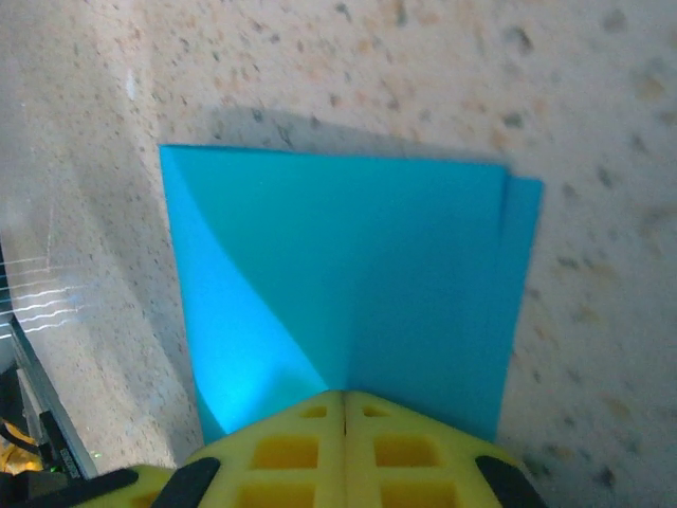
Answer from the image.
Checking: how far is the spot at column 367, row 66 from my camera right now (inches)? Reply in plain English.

The distance from the camera to the spot at column 367, row 66 is 3.0 in.

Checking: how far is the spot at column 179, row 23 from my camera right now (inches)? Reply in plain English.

The distance from the camera to the spot at column 179, row 23 is 4.7 in.

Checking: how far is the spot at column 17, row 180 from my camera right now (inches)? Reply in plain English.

The distance from the camera to the spot at column 17, row 180 is 13.8 in.

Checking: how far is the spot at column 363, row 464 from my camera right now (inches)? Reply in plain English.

The distance from the camera to the spot at column 363, row 464 is 2.4 in.

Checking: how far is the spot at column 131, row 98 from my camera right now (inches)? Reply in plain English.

The distance from the camera to the spot at column 131, row 98 is 6.1 in.

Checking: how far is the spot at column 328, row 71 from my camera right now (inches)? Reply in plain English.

The distance from the camera to the spot at column 328, row 71 is 3.3 in.

